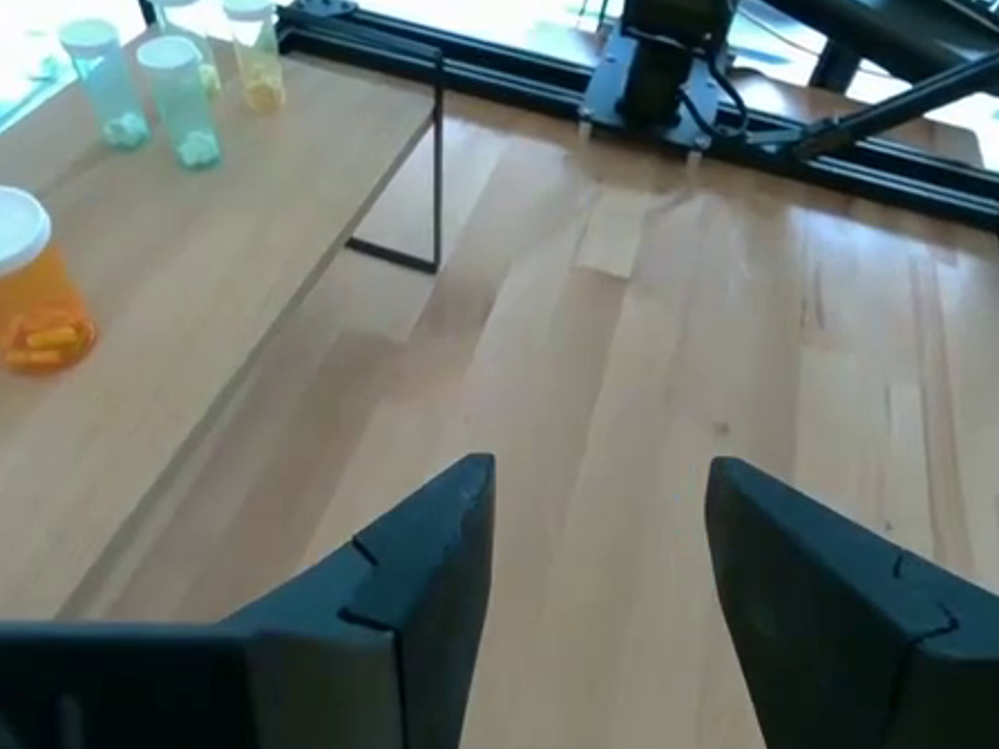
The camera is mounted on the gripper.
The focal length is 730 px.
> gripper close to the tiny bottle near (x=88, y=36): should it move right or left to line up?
left
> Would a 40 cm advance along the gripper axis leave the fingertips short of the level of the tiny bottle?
no
